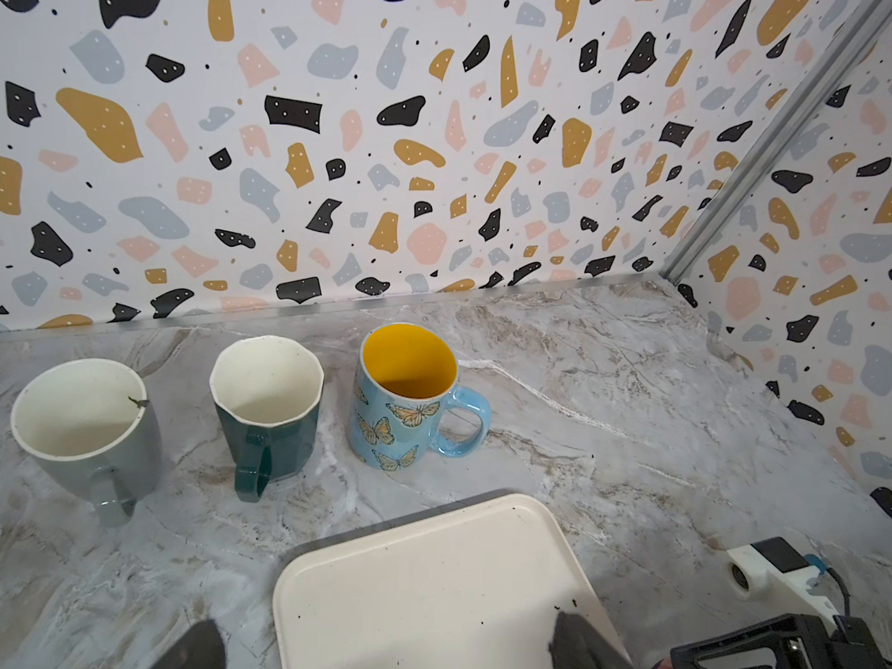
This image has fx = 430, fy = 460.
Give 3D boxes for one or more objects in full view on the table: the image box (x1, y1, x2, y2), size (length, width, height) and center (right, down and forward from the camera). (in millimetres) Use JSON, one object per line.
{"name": "gray mug", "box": [10, 358, 161, 527], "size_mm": [112, 78, 103], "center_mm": [-253, 90, 297]}
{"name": "dark green mug", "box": [209, 335, 324, 503], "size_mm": [117, 82, 113], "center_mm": [-142, 84, 342]}
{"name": "blue butterfly mug", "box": [349, 323, 491, 472], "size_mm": [115, 91, 116], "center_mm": [-32, 69, 401]}

